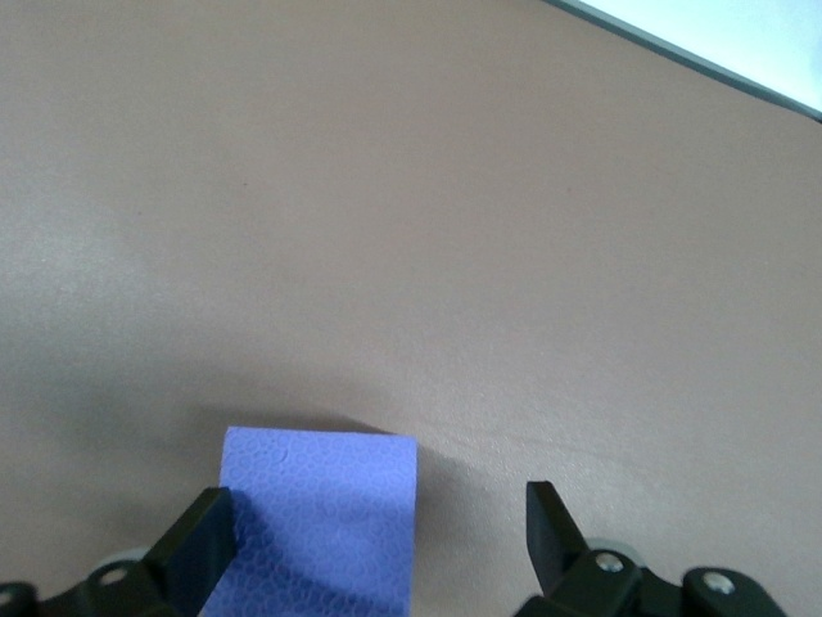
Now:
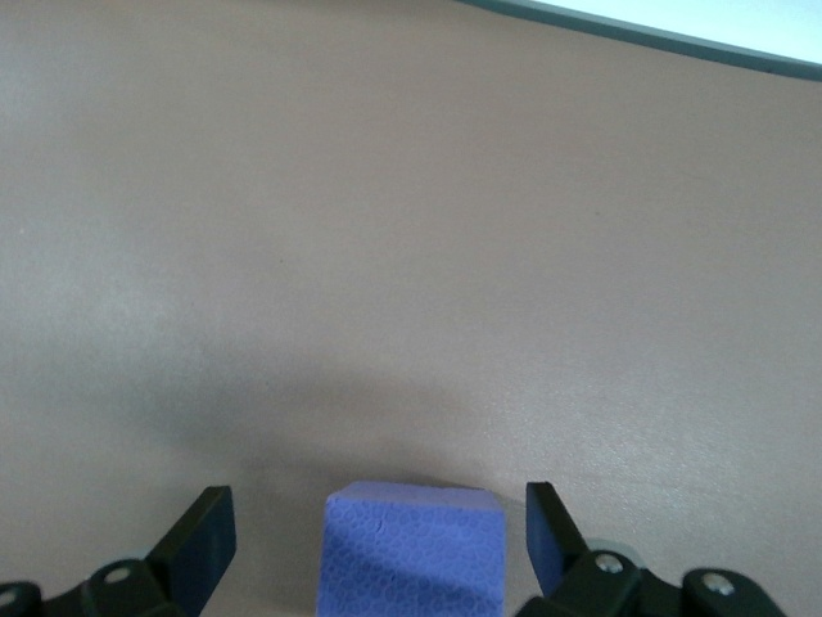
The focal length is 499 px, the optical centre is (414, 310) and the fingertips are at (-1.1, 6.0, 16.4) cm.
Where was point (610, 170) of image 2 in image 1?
[586, 151]
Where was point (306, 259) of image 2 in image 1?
[271, 186]
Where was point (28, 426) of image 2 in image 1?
out of view
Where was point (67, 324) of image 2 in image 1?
out of view
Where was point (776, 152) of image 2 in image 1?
[735, 161]
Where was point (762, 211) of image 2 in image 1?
[716, 211]
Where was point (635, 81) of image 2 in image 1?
[622, 74]
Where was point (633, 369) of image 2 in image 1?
[585, 343]
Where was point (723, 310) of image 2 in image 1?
[672, 298]
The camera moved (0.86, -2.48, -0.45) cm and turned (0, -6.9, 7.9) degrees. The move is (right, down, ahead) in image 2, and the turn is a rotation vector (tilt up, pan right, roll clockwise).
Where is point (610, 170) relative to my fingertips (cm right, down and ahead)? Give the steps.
Match in image 1: (586, 151)
Lens distortion: small
Corrected for the turn = (586, 151) rotated by (0, 6.9, -7.9) degrees = (631, 116)
Shift in y = 116 - 170 = -54 px
Pixels from centre = 116 - 310 = -194 px
Depth = (focal length * move down - pixels from centre * move ahead) / shift = (499 * (-2.48) - (-194) * (-0.45)) / (-54) = (-1237.52 - 87.3) / (-54) = -1324.82 / (-54) = 24.5 cm
Right of the camera ≈ 9.8 cm
Down from the camera ≈ -7.0 cm
Offset = (right, down, depth) - fingertips = (9.8, -7.0, 24.5) - (-1.1, 6.0, 16.4) = (10.9, -13.0, 8.1) cm
Between the fingers? no
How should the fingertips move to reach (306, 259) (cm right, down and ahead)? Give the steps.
Match in image 1: (271, 186)
Lens distortion: small
Corrected for the turn = (271, 186) rotated by (0, 6.9, -7.9) degrees = (319, 206)
Shift in y = 206 - 259 = -53 px
Pixels from centre = 206 - 310 = -104 px
Depth = (focal length * move down - pixels from centre * move ahead) / shift = (499 * (-2.48) - (-104) * (-0.45)) / (-53) = (-1237.52 - 46.8) / (-53) = -1284.32 / (-53) = 24.2 cm
Right of the camera = (x - centre x) * depth / focal length = (306 - 414) * 24.2 / 499 = -5.2 cm
Down from the camera = (y - centre y) * depth / focal length = (259 - 310) * 24.2 / 499 = -2.5 cm
Offset = (right, down, depth) - fingertips = (-5.2, -2.5, 24.2) - (-1.1, 6.0, 16.4) = (-4.1, -8.5, 7.8) cm
Between the fingers? no
